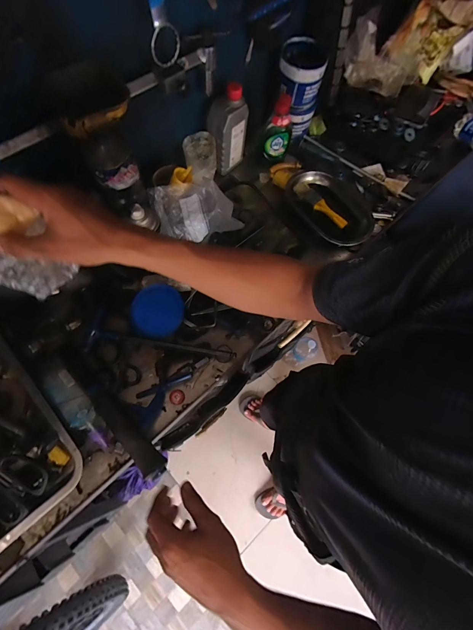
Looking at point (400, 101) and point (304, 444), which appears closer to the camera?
point (304, 444)

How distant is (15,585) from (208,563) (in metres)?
0.568

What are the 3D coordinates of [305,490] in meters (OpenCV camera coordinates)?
(0.094, 0.242, 0.417)

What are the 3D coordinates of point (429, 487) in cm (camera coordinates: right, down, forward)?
(12.5, 11.2, 19.6)

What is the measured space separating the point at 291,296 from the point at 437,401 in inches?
8.73

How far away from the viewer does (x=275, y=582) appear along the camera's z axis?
3.708 feet

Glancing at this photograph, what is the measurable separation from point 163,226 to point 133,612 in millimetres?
1379

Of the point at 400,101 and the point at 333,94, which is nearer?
the point at 333,94

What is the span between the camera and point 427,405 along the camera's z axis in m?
0.208

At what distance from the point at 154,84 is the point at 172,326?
0.407 m

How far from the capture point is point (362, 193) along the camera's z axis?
73.8 centimetres

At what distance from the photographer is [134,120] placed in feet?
2.122

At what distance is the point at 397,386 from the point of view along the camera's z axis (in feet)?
0.787

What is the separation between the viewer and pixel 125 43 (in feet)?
1.458

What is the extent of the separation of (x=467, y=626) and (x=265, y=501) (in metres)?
1.209

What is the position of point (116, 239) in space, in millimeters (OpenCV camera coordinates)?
(-128, -81, 325)

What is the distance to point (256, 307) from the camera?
417 millimetres

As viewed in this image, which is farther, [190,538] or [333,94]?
[333,94]

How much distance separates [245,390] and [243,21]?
121.1cm

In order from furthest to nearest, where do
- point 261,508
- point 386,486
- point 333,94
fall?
point 261,508 > point 333,94 > point 386,486

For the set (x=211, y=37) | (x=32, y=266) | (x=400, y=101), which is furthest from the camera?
(x=400, y=101)

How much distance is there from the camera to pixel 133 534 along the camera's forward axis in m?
1.206

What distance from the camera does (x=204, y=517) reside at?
0.366m
